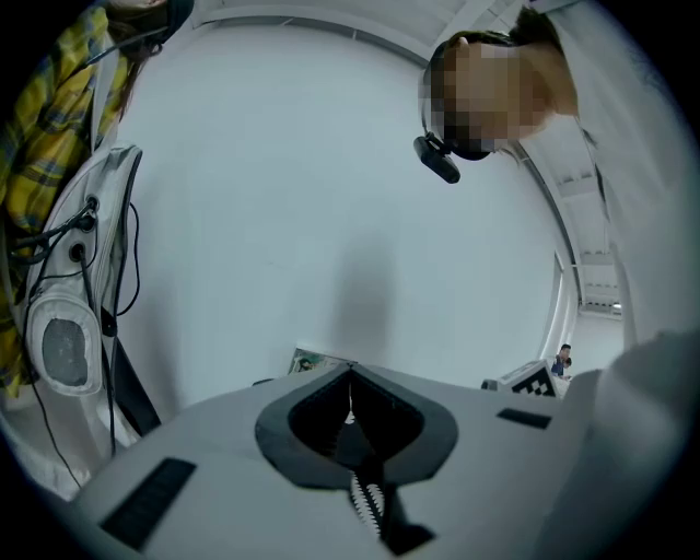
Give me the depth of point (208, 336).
41.9 centimeters
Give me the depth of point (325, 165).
49.4 centimeters
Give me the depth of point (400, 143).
56.6 centimeters
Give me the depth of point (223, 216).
41.8 centimeters
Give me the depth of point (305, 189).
48.2 centimeters
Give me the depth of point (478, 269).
69.3 centimeters
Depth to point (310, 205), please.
48.8 centimeters
